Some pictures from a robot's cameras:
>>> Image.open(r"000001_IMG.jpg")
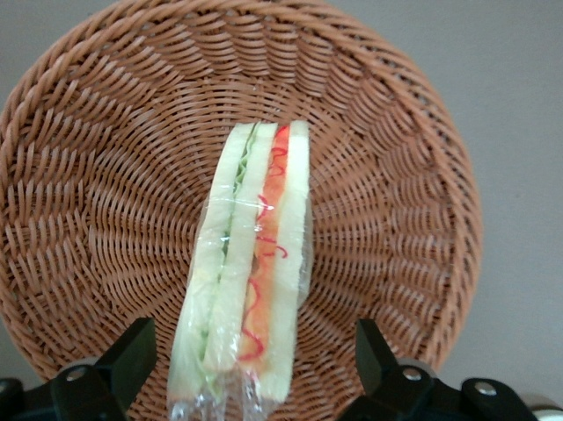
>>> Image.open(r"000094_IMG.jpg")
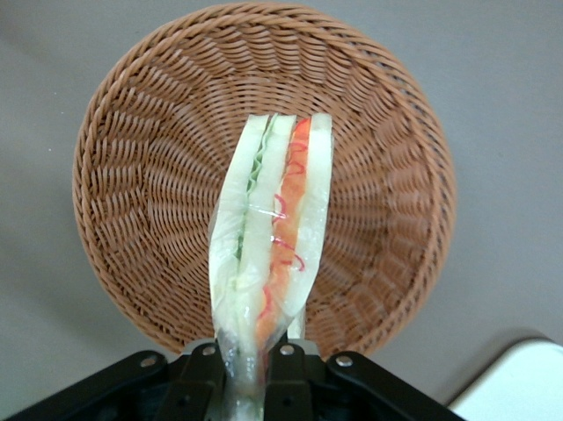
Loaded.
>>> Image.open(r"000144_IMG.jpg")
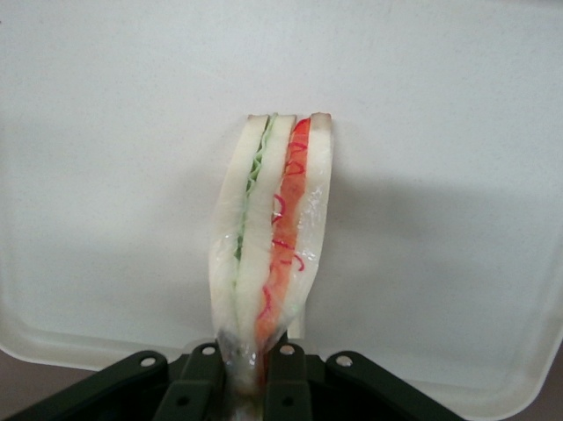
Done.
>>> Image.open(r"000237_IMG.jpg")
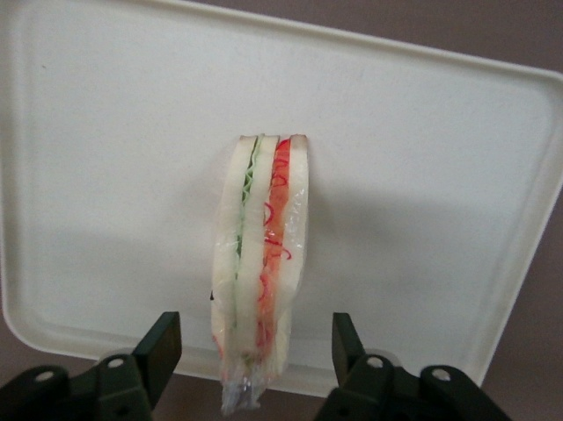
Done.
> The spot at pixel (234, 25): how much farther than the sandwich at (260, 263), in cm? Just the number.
4.2
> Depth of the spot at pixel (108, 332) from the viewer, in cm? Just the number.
27.5
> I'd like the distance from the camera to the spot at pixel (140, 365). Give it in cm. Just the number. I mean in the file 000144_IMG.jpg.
10.6
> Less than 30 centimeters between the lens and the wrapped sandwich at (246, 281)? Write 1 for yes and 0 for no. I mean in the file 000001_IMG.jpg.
1
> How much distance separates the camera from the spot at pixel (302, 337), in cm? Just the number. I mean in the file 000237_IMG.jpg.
27.2
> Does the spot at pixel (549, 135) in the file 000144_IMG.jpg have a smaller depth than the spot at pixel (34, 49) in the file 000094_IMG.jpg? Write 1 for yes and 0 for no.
1
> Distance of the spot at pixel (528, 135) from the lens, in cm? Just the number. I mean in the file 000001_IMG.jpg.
23.5
